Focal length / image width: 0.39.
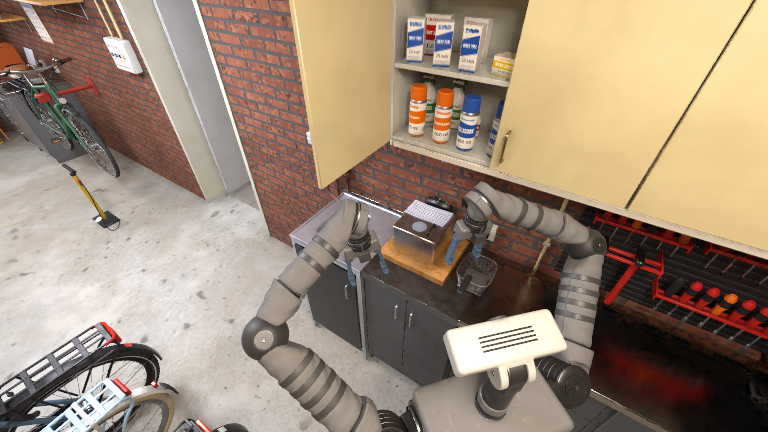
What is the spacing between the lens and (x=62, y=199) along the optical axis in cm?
347.0

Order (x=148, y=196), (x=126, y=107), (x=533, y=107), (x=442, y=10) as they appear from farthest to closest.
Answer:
1. (x=148, y=196)
2. (x=126, y=107)
3. (x=442, y=10)
4. (x=533, y=107)

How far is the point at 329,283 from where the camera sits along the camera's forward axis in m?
1.760

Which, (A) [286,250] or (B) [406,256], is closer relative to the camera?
(B) [406,256]

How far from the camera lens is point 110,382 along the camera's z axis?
54.30 inches

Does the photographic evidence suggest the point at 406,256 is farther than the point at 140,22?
No

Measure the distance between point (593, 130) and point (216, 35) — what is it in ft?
6.752

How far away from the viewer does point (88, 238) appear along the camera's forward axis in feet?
9.848

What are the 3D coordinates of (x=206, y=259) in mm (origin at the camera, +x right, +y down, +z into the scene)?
(-1554, 381, 2797)

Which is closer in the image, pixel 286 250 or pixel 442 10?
pixel 442 10

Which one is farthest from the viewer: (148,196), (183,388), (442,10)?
(148,196)

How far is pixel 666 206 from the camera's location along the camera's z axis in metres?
0.866

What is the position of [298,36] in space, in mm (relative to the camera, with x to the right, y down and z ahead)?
(-196, -411, 732)

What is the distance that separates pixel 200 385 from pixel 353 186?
61.53 inches

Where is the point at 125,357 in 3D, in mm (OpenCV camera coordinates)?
(-1321, 723, 1633)

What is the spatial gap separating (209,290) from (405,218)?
189.4 centimetres

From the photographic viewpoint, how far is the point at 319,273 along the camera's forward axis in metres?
0.738

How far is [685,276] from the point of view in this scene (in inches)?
46.05

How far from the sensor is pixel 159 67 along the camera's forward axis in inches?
102.45

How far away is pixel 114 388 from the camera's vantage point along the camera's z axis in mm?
1363

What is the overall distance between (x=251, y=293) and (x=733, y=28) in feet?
9.015

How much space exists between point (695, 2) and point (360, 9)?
738 millimetres

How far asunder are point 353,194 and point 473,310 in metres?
1.002
